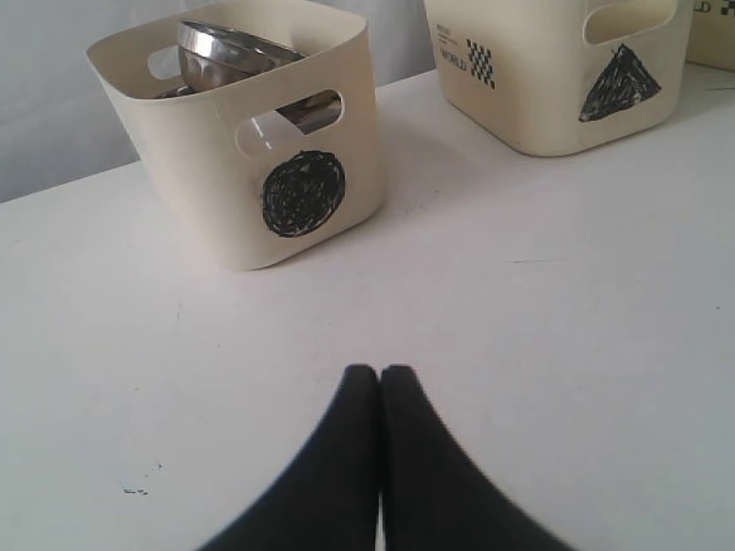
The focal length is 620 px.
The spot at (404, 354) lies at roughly 14.4 in from the camera.
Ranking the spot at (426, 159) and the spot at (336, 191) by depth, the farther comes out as the spot at (426, 159).
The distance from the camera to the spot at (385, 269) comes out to 17.2 in.
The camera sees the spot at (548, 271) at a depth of 15.9 in.
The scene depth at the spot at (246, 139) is 16.2 in.
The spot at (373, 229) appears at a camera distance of 19.0 in.
